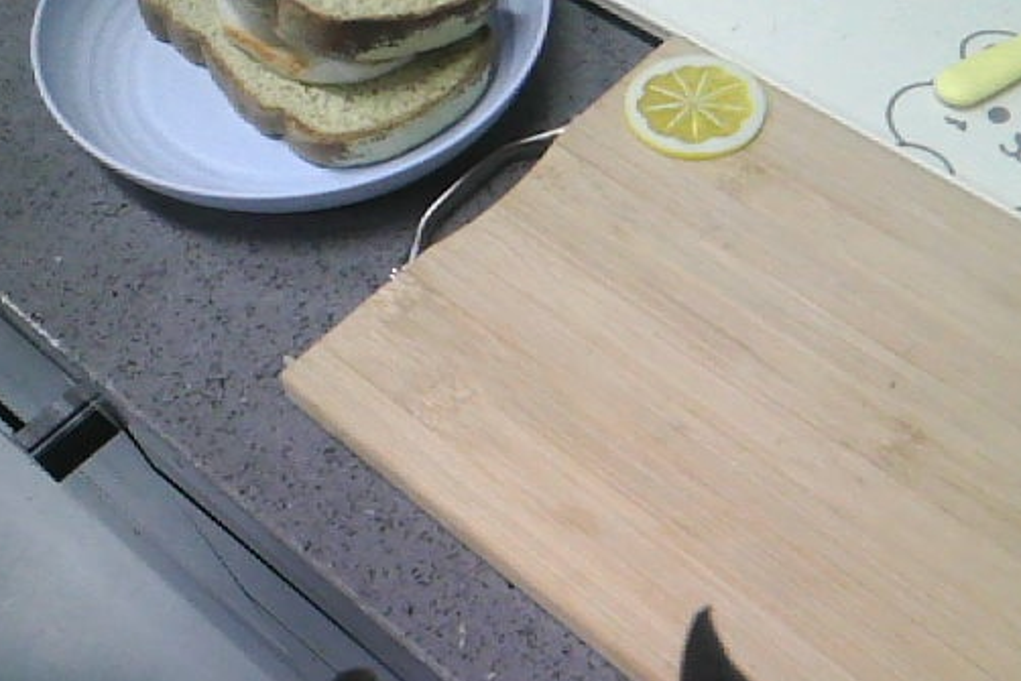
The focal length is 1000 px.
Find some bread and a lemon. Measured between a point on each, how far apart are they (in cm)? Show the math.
Bread: at (369, 120), depth ≈ 41.8 cm
Lemon: at (694, 108), depth ≈ 41.8 cm
Offset across the image ≈ 13.5 cm
Depth offset = 41.8 − 41.8 = 0.0 cm
Distance = √(offset across the image² + depth offset²) = √(13.5² + 0.0²) = 13.5 cm
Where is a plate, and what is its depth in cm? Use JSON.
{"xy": [147, 110], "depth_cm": 45.0}
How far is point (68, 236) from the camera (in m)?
0.421
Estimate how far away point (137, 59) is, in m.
0.464
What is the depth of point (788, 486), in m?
0.338
